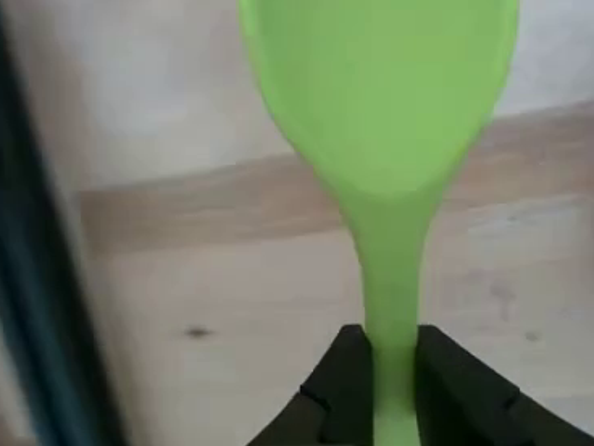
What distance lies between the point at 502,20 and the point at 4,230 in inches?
6.36

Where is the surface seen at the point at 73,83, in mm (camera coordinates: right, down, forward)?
(-74, -46, 183)

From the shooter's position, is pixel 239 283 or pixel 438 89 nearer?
pixel 438 89

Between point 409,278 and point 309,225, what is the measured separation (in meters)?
0.080

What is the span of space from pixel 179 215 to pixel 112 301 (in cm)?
4.3

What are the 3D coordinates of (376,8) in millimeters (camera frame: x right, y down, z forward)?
(14, -37, 91)

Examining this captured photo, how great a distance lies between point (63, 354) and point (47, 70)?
0.096 metres

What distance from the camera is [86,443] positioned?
0.188 m

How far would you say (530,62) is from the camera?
0.501 feet

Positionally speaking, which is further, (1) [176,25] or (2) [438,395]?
(1) [176,25]

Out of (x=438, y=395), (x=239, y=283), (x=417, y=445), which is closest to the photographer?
(x=438, y=395)

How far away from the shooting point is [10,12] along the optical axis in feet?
0.604

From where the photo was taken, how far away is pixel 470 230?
0.164 m

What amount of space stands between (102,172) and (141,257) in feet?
0.105

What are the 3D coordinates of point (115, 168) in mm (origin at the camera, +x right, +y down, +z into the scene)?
(-61, -18, 185)

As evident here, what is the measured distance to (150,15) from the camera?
0.571 ft

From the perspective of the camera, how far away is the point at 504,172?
0.159 meters

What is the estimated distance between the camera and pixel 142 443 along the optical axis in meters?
0.203

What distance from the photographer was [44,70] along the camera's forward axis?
0.185m

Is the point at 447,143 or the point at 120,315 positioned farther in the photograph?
the point at 120,315

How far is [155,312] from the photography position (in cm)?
19.2

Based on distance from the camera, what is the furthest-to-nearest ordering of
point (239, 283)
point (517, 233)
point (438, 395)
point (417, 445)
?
point (239, 283), point (517, 233), point (417, 445), point (438, 395)

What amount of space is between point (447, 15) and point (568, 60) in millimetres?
82
